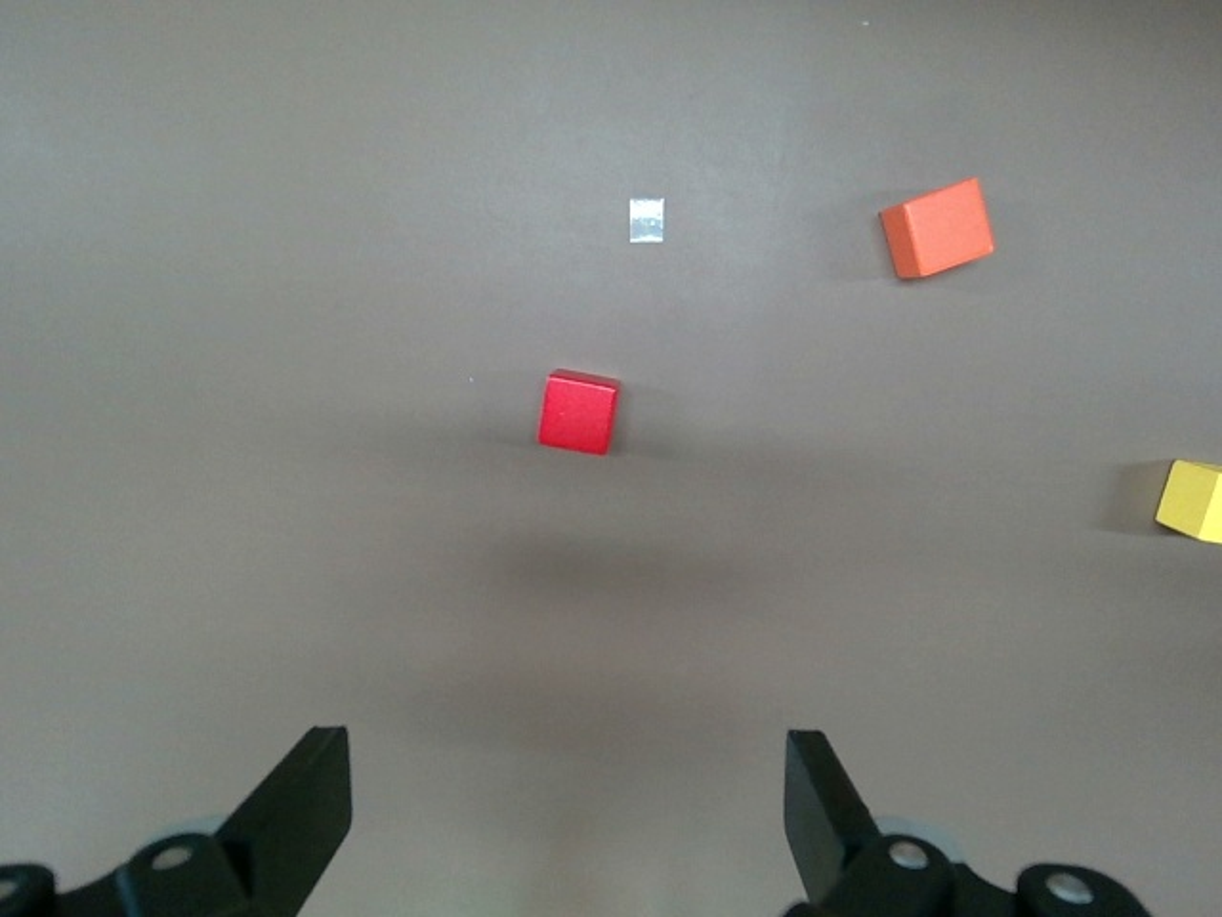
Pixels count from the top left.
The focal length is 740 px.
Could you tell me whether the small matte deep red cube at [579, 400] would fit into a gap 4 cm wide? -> no
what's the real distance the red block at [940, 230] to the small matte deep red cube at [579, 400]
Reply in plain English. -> The real-world distance between the red block at [940, 230] and the small matte deep red cube at [579, 400] is approximately 256 mm.
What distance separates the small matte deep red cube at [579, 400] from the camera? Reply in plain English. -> Measured from the camera, the small matte deep red cube at [579, 400] is 508 mm away.
